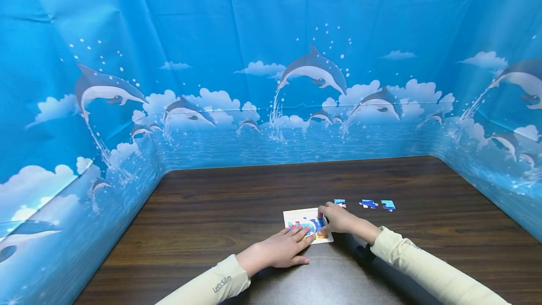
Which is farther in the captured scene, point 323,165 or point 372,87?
point 323,165

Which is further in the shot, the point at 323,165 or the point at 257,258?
the point at 323,165

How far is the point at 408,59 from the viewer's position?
52.2 centimetres

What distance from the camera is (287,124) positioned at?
0.648 metres

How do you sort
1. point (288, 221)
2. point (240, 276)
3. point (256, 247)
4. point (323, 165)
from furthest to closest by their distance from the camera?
1. point (323, 165)
2. point (288, 221)
3. point (256, 247)
4. point (240, 276)

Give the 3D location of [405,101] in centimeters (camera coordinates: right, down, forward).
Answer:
(38.0, -16.9, 59.5)

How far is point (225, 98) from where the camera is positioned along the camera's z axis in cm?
59.1

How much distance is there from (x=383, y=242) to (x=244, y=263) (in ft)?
0.817

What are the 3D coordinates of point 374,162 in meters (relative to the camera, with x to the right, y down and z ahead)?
(0.351, 0.041, 0.722)

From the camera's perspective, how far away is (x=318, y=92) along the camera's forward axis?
0.581 meters

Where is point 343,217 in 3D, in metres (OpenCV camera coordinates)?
(0.140, 0.155, 0.425)

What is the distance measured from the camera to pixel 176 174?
0.766 m

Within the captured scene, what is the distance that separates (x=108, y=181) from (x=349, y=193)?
0.634m

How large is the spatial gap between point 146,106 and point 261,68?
37.5 cm

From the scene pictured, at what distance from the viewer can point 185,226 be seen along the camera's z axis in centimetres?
54.5

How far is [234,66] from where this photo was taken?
1.772 ft

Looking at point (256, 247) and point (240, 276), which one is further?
point (256, 247)

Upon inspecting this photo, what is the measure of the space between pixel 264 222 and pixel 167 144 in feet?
1.490

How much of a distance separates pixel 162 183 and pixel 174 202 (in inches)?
5.60

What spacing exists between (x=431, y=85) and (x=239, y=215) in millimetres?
675

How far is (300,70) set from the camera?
0.549 m

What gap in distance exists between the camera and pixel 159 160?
0.707 metres

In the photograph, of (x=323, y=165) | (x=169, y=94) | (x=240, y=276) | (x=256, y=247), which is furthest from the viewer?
(x=323, y=165)
